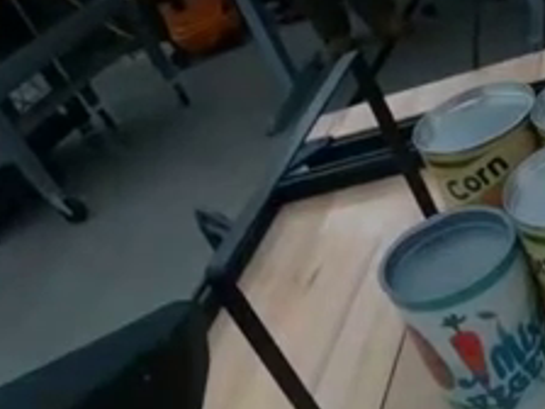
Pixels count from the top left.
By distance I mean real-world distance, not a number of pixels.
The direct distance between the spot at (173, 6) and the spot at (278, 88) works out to one hundred forty-two centimetres.
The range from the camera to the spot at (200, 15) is five hundred five centimetres.
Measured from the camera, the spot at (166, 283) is two hundred eighty-two centimetres away.
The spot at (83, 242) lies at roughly three hundred fifty-seven centimetres from the camera.
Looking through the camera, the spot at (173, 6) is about five hundred thirteen centimetres away.
